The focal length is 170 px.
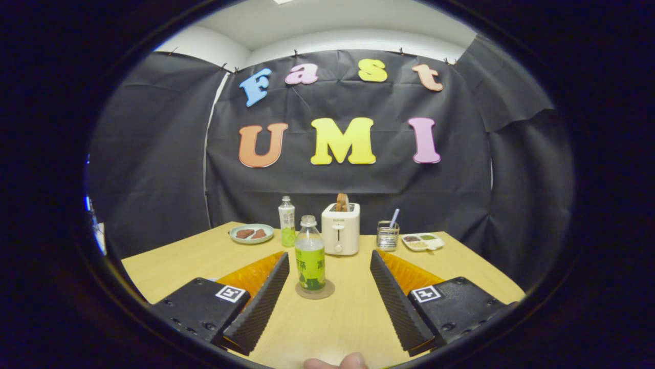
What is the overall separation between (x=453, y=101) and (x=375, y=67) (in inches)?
21.38

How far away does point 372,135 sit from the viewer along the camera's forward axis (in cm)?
78.2

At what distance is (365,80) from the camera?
755 mm

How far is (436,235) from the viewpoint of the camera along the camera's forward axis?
0.602 meters

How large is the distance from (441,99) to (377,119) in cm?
46.0

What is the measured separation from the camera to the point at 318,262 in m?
0.302

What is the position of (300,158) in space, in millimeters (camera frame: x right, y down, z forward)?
(-162, -172, 826)

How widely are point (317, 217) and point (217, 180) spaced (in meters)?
0.708

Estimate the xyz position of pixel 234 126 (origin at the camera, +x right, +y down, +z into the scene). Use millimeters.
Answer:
(-637, -458, 859)

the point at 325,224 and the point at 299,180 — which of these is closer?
the point at 325,224

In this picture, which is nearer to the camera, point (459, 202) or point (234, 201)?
point (459, 202)

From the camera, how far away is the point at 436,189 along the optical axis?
0.725 metres

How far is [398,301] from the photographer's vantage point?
0.069m

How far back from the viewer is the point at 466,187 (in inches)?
26.18

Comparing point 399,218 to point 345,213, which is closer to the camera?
point 345,213

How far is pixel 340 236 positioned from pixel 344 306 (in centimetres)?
27.5

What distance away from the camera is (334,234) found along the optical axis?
514 millimetres
